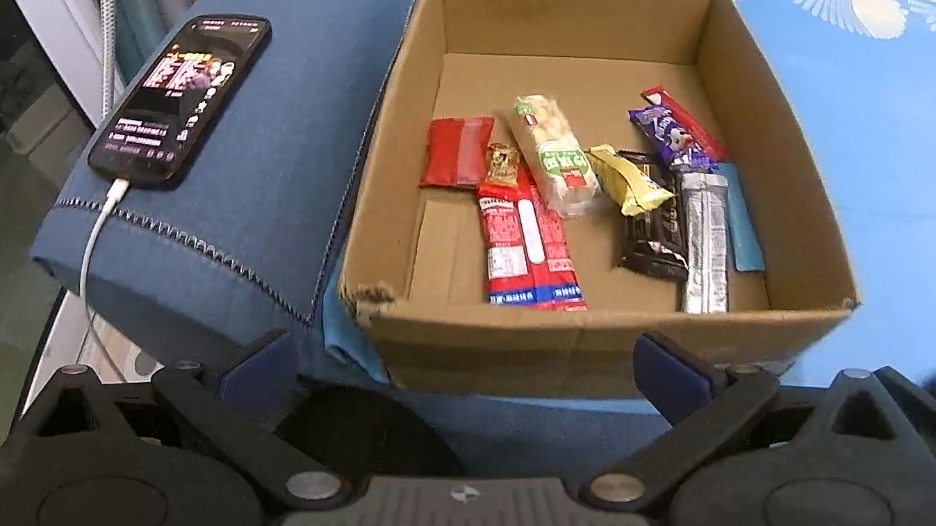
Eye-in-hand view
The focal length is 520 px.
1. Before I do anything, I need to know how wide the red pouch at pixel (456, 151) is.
5.0 centimeters
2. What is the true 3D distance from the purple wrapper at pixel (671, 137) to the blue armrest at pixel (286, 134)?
30.1 centimeters
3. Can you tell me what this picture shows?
An open cardboard box holds a handful of colourful wrapped snacks, with a phone plugged into a white cable beside it and two dark gripper jaws in the foreground.
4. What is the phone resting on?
The phone is lying on a blue, fabric-like padded surface with dark stitching along its edges.
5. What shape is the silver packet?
It is a long, narrow rectangle.
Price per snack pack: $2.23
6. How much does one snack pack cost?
$2.23 per pack
